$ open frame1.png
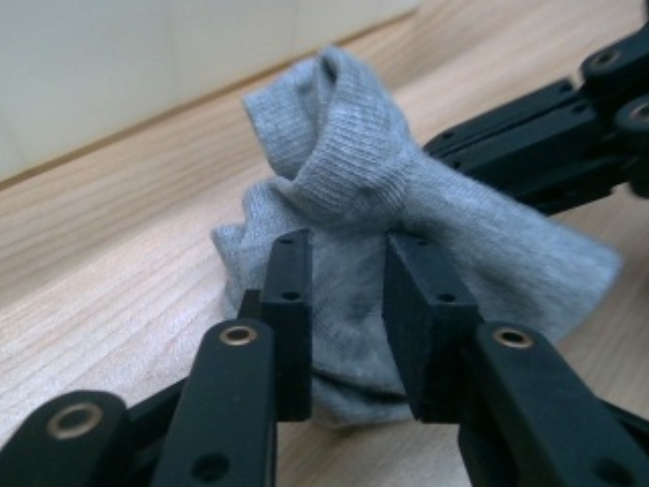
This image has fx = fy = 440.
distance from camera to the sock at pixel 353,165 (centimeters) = 8.8
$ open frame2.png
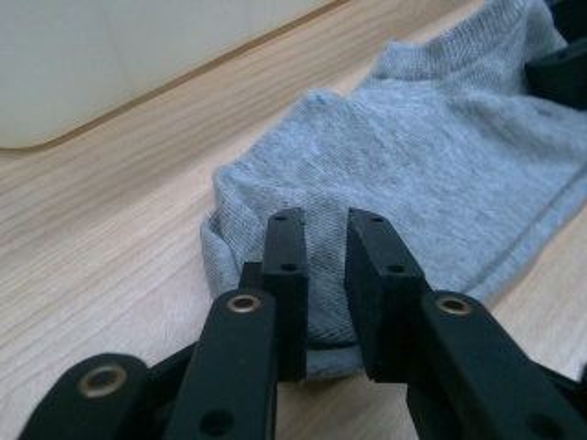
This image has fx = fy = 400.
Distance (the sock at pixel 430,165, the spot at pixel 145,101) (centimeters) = 11.2
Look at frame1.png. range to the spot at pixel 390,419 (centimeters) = 10.6
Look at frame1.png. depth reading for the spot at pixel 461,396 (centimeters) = 7.0
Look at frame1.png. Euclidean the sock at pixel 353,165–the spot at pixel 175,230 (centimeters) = 7.3
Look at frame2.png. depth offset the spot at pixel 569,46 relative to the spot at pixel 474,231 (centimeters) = 3.2
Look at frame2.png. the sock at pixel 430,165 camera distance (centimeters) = 12.5
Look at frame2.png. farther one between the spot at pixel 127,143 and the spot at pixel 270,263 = spot at pixel 127,143
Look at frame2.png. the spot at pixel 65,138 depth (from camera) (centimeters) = 14.7
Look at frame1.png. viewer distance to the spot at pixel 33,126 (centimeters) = 12.9
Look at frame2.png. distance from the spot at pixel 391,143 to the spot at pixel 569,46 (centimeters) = 7.7
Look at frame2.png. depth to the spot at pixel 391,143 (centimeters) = 12.7
